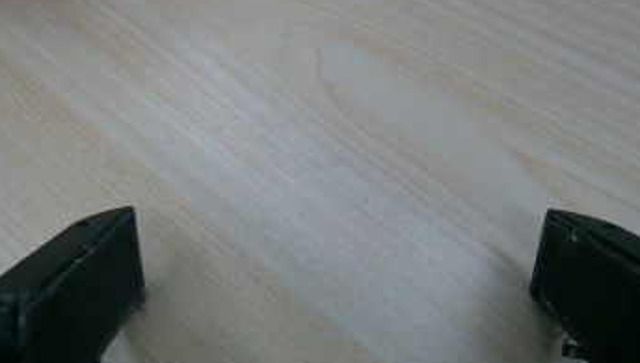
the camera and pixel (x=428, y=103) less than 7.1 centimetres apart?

No

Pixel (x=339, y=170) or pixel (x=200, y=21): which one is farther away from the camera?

Pixel (x=200, y=21)

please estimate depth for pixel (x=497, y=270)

10.4 centimetres

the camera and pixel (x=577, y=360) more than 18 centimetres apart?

No

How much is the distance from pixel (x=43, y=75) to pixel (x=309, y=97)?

8.7 centimetres

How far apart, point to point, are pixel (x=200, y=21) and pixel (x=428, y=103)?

8.3 centimetres

